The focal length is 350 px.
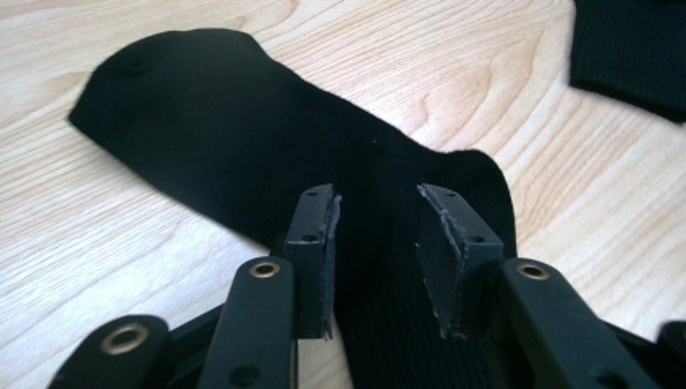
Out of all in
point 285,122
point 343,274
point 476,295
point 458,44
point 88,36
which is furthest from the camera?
point 458,44

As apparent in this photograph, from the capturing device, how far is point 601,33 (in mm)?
219

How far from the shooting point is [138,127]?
11.1 cm

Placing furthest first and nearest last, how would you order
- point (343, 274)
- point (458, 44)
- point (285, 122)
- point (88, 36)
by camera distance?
point (458, 44)
point (88, 36)
point (285, 122)
point (343, 274)

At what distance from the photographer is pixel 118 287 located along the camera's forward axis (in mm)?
121

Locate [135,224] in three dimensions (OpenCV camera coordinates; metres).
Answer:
(-0.078, 0.011, 0.131)

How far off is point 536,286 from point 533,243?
0.328 feet

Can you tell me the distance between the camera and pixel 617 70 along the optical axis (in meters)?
0.201

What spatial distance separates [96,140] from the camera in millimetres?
136

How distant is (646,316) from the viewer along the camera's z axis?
0.141 m

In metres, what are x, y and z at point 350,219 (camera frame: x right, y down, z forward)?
(0.002, 0.007, 0.104)

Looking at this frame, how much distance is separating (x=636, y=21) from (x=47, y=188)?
1.117 ft

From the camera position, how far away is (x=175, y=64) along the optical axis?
12.6cm

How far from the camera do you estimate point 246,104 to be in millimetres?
124

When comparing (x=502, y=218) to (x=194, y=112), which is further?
(x=502, y=218)

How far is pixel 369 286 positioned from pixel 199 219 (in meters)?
0.075

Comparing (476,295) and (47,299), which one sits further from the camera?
(47,299)

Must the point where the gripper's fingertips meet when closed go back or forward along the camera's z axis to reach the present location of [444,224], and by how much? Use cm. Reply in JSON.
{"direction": "back", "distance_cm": 3.7}

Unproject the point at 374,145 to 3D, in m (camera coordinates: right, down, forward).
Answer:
(0.011, -0.018, 0.125)

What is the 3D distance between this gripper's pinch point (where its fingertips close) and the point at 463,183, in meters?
0.041

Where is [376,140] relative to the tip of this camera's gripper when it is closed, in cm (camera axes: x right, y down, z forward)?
(0.2, -2.7, 1.4)

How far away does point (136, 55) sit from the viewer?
0.127m

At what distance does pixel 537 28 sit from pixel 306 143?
0.194m

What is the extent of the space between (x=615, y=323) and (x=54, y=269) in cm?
21.0

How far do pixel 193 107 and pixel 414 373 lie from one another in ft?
0.348

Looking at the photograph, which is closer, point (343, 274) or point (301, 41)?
point (343, 274)

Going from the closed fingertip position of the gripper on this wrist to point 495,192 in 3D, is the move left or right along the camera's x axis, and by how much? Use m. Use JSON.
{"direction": "right", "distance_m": 0.053}
